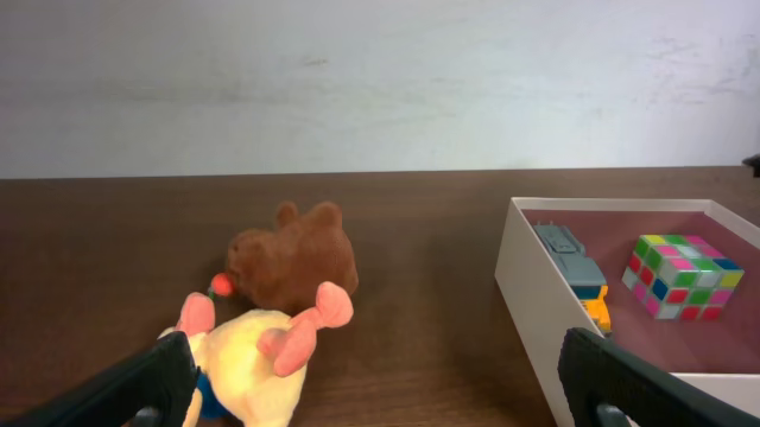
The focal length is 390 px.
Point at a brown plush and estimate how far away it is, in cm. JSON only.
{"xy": [297, 256], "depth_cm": 32.4}
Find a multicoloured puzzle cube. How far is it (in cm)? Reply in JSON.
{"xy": [682, 278], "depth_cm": 32.2}
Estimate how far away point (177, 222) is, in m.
0.48
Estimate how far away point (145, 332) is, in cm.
32.4
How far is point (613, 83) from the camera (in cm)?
59.9
